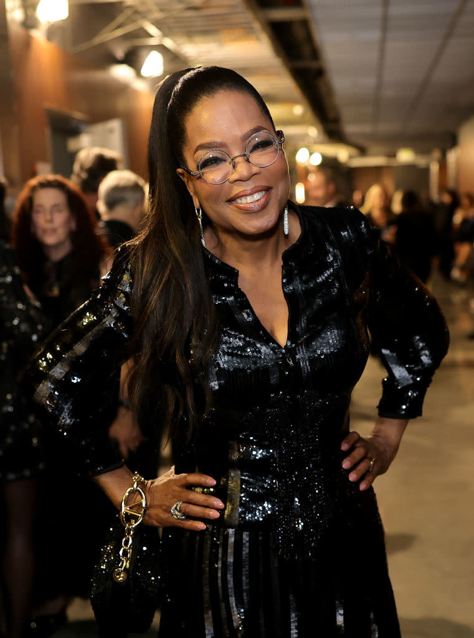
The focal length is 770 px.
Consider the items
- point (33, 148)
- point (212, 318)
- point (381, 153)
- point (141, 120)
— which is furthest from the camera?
point (381, 153)

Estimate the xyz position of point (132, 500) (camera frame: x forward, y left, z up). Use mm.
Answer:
(1470, 200, -348)

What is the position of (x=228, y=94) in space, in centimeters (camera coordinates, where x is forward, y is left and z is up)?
(134, 2, 39)

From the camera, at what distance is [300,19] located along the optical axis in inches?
332

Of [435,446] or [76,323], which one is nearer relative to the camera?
[76,323]

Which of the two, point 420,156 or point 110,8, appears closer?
point 110,8

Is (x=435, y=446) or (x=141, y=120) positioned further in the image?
(x=141, y=120)

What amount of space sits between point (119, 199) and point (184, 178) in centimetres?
236

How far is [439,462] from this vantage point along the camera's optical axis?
4809mm

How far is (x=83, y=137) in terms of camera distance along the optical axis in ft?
26.0

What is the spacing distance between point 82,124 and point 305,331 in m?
6.98

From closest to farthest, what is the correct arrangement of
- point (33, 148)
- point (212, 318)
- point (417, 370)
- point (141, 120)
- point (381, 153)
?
point (212, 318) < point (417, 370) < point (33, 148) < point (141, 120) < point (381, 153)

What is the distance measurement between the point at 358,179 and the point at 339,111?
1814 cm

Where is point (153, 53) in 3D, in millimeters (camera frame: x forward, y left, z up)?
(8320, 907, 2879)

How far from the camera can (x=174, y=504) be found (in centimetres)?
142

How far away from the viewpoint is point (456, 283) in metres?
14.9

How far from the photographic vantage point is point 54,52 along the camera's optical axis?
7020 mm

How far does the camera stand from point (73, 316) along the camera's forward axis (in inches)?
55.8

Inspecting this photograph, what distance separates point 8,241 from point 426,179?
30740 mm

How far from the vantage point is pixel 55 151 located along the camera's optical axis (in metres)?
7.42

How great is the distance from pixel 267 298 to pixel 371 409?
4.71 metres

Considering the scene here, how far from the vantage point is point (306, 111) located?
1502cm

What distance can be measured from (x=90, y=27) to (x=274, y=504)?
7.51m
